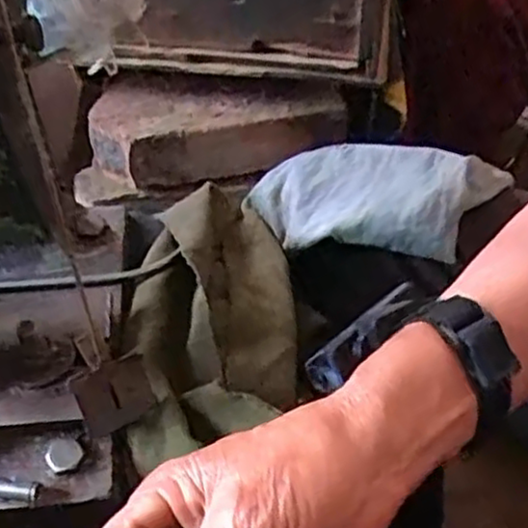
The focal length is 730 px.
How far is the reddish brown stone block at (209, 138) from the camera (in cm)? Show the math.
Edge pixels: (76, 175), (348, 122)
True size ≈ 24.7 cm
Size in pixels = √((348 - 76)² + (175 - 122)²) = 277 px
Distance = focal length · true size / size in pixels = 730 · 24.7 / 277 = 65.1 cm
